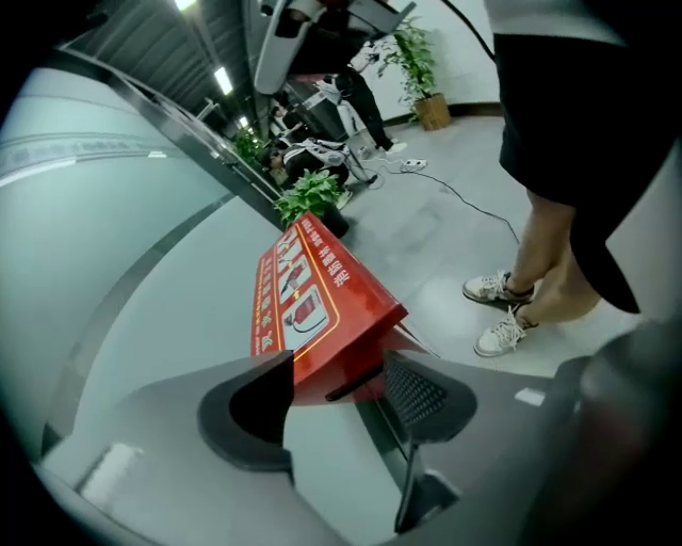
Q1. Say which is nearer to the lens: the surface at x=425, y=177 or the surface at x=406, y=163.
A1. the surface at x=425, y=177

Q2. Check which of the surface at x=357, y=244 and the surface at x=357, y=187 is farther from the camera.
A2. the surface at x=357, y=187

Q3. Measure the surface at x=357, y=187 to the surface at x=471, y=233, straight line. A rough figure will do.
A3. 1340 mm

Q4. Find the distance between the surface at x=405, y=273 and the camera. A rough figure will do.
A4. 821 mm

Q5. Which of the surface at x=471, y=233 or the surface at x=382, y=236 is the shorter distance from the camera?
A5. the surface at x=471, y=233

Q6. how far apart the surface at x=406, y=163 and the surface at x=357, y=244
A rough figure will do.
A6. 1074 mm

